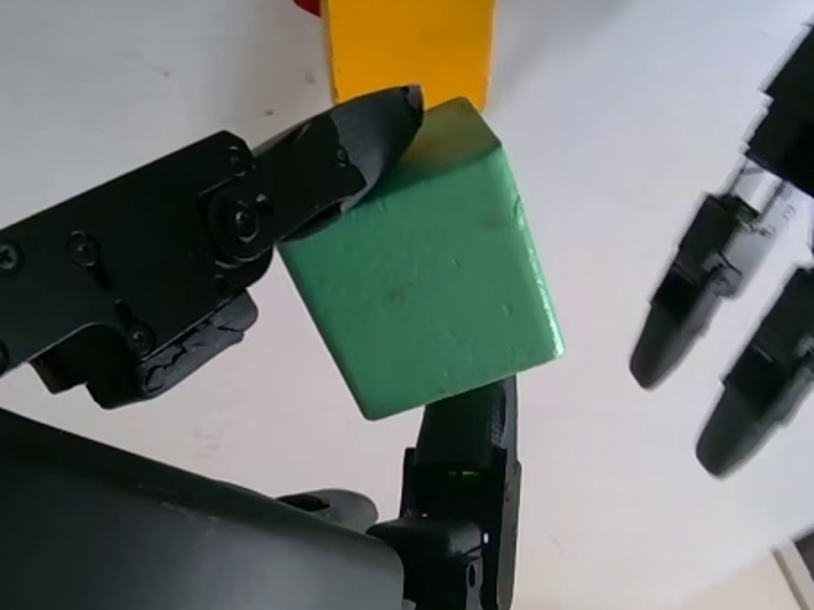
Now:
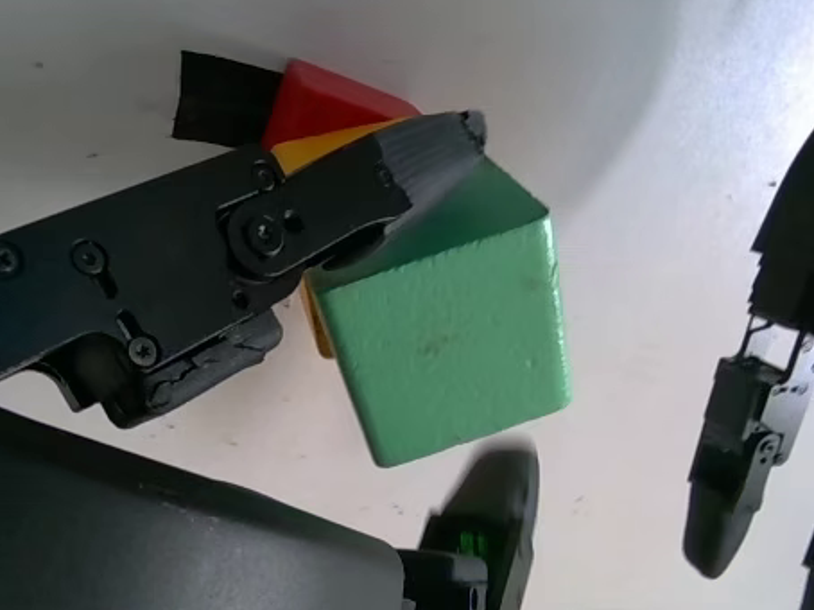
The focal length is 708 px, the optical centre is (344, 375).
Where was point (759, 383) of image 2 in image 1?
[734, 221]
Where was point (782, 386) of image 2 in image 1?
[753, 227]
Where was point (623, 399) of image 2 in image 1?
[618, 225]
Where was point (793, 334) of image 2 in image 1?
[777, 181]
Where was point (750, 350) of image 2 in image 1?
[736, 191]
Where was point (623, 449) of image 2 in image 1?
[608, 273]
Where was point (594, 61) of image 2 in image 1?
out of view
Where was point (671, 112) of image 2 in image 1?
out of view
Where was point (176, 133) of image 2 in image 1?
out of view
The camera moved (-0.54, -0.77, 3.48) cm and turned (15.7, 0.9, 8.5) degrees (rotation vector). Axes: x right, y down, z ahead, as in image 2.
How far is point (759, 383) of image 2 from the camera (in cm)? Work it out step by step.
In image 1: (734, 221)
Lens distortion: small
Without the rotation = (734, 221) rotated by (-15.7, -0.9, -8.5) degrees = (696, 364)
Parallax in x = 696 - 759 = -63 px
Pixels from centre = 696 - 344 = 352 px
Depth = (focal length · move right - pixels from centre · move ahead) / parallax = (708 · (-0.54) - 352 · 3.48) / (-63) = (-382.32 - 1224.96) / (-63) = -1607.28 / (-63) = 25.5 cm
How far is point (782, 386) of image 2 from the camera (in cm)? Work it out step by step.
In image 1: (753, 227)
Lens distortion: small
Without the rotation = (753, 227) rotated by (-15.7, -0.9, -8.5) degrees = (715, 367)
Parallax in x = 715 - 782 = -67 px
Pixels from centre = 715 - 344 = 371 px
Depth = (focal length · move right - pixels from centre · move ahead) / parallax = (708 · (-0.54) - 371 · 3.48) / (-67) = (-382.32 - 1291.08) / (-67) = -1673.4 / (-67) = 25.0 cm
